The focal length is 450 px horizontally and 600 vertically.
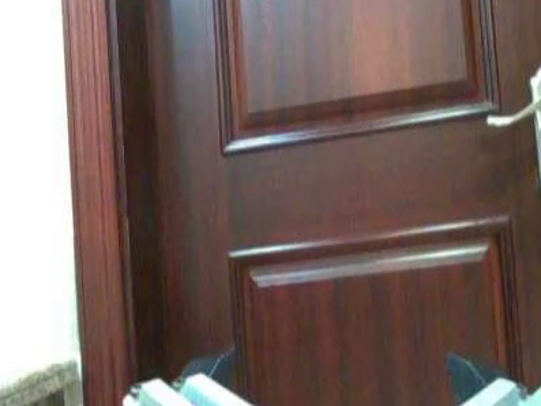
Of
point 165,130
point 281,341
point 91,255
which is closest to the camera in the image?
point 91,255

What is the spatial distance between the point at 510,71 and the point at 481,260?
0.225 metres

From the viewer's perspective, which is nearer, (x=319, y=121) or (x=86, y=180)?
(x=86, y=180)

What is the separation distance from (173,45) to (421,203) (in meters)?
0.453

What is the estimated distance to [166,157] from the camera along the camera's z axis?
29.76 inches

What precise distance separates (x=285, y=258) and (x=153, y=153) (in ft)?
0.820

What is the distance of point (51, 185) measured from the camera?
67.5cm

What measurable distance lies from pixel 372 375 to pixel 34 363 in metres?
0.464

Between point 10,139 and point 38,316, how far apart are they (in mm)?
203

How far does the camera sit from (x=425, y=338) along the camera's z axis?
2.157ft

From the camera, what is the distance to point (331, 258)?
0.692 metres

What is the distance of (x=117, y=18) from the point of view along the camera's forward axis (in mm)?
678

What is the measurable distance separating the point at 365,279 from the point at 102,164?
407mm

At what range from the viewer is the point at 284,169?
2.347 ft

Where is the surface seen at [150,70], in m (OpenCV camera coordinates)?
(-0.194, -0.164, 0.758)

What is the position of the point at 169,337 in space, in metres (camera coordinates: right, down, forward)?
(-0.161, 0.164, 0.737)

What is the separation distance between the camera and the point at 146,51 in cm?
75.5

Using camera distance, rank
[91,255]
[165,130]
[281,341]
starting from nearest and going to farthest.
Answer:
1. [91,255]
2. [281,341]
3. [165,130]

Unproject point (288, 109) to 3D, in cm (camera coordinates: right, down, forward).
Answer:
(3.2, -11.3, 71.9)

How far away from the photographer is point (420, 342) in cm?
65.9

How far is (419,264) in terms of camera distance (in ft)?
2.179
